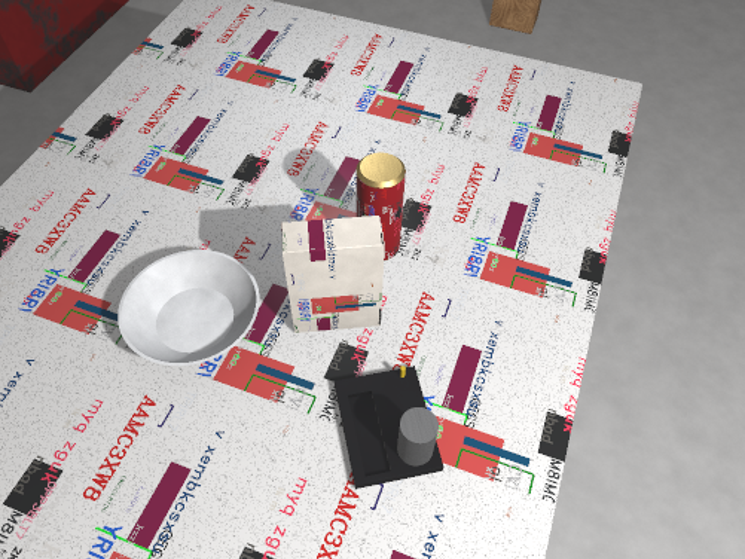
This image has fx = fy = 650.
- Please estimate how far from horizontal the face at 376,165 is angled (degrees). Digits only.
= 0
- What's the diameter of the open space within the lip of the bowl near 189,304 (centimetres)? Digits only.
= 14.4
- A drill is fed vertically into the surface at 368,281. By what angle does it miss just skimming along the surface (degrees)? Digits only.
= 0
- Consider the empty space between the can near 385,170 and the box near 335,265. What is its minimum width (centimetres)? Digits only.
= 5.1
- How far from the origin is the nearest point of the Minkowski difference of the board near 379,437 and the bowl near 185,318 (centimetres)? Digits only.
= 10.4
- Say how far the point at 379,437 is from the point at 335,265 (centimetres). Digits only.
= 17.9
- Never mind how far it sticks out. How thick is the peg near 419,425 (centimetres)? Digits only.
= 3.5
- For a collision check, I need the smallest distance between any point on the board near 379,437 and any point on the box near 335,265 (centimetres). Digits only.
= 6.3
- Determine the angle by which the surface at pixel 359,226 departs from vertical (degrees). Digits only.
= 90
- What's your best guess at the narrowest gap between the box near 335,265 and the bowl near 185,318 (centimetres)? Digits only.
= 3.4
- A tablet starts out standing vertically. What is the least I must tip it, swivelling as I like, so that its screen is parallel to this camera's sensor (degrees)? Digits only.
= 54
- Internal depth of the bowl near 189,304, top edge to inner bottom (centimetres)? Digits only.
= 3.0
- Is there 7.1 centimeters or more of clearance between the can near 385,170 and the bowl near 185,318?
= Yes
